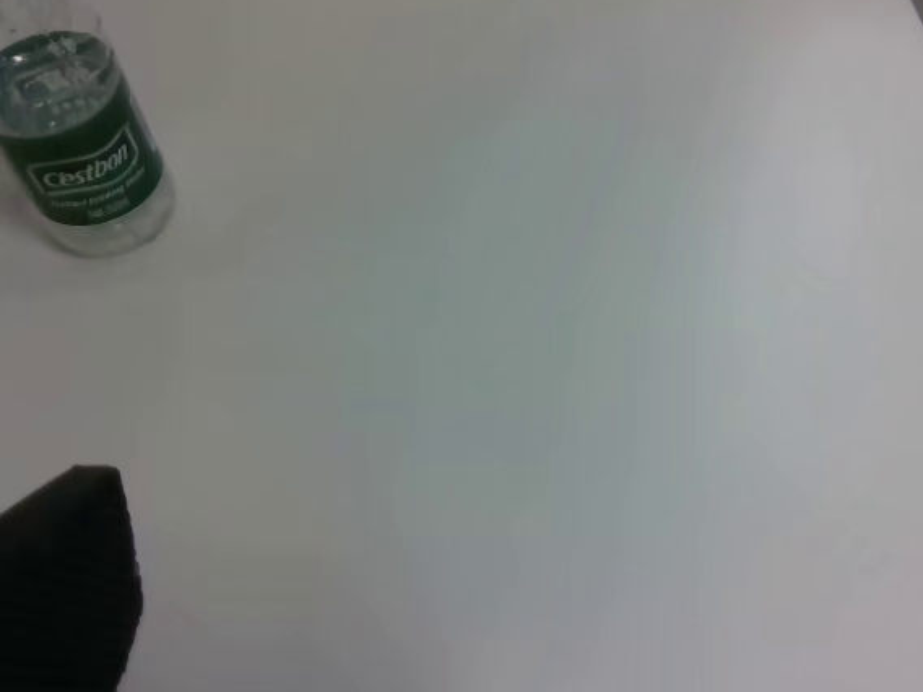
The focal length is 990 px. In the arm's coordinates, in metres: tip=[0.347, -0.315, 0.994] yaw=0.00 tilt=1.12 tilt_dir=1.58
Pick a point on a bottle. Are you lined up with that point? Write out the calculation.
Bottle: pixel (77, 143)
Where the gripper would land if lowered straight down: below the image
Error right in the image ~ -0.126 m
Error up in the image ~ 0.168 m
Image right, in the arm's axes = (cos(yaw), sin(yaw)) = (cos(0.00), sin(0.00)) = (1.000, 0.000)
Image up, in the arm's axes = (-sin(yaw), cos(yaw)) = (0.000, 1.000)
Move = error right * image right + error up * image up = -0.126 * (1.000, 0.000) + 0.168 * (0.000, 1.000) = (-0.126, 0.168) m
Target = tip + move = (0.347, -0.315) + (-0.126, 0.168) = (0.221, -0.147) m
Length of the move = sqrt((-0.126)**2 + 0.168**2) = 0.210 m
Lined up (within 0.02 m)? 0.210 >= 0.02, so no
